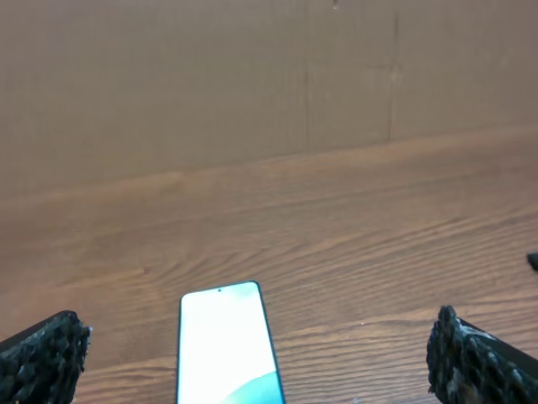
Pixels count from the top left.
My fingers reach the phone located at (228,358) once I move 2.6 cm left, 15.6 cm down and 12.6 cm forward.
